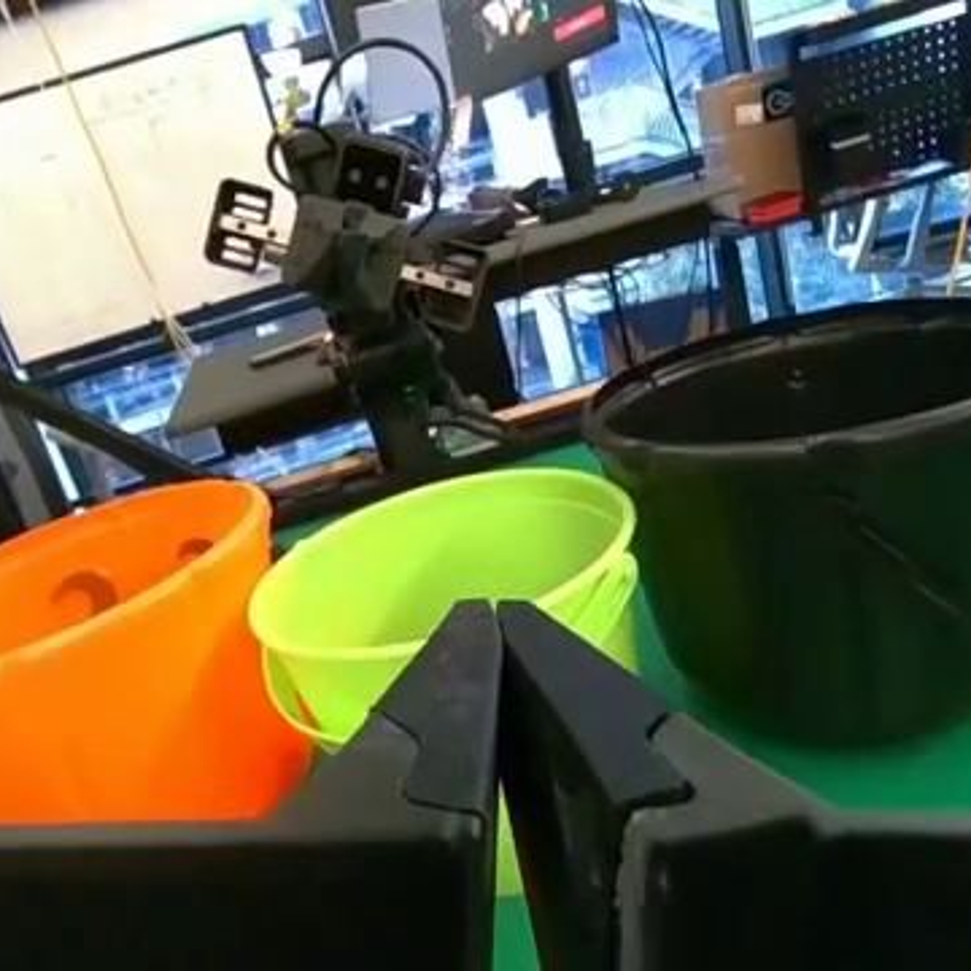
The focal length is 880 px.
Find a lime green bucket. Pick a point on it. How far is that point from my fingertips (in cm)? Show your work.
Where the fingertips would meet: pixel (506, 637), depth ≈ 10.9 cm
Lime green bucket: pixel (519, 535), depth ≈ 38.4 cm
Forward = object depth − fingertip depth = 38.4 − 10.9 = 27.5 cm
Right of the fingertips ≈ 3.2 cm
Down from the fingertips ≈ 0.2 cm
Total distance = √(forward² + right² + down²) = √(27.5² + 3.2² + 0.2²) = 27.7 cm
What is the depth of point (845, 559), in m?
0.281
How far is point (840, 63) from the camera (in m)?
2.045
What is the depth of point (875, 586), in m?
0.283
